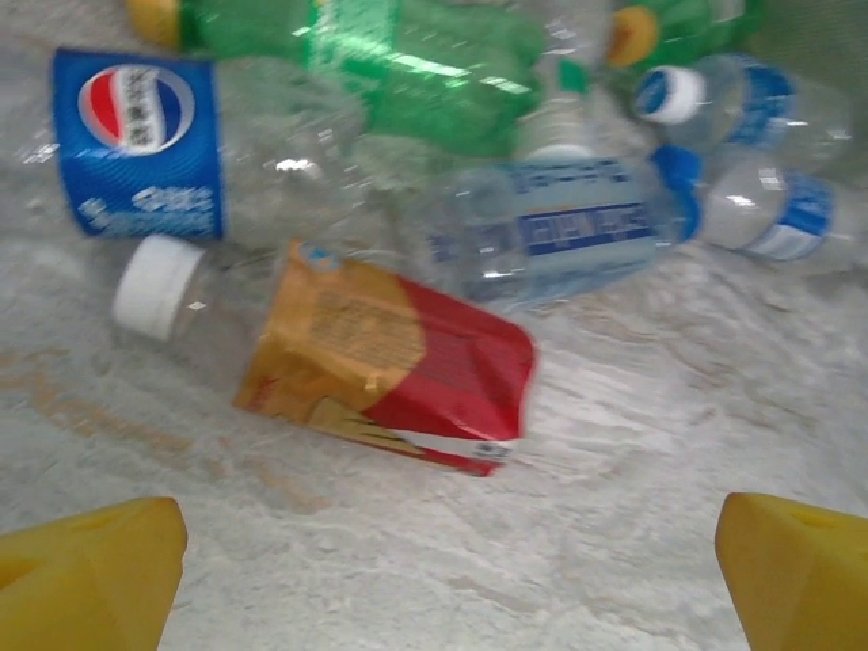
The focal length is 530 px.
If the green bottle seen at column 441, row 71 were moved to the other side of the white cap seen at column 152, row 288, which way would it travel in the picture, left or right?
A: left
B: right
A

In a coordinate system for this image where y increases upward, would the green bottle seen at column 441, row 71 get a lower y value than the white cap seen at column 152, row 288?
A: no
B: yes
A

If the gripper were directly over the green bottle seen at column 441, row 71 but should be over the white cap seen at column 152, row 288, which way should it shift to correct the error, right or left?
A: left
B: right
A

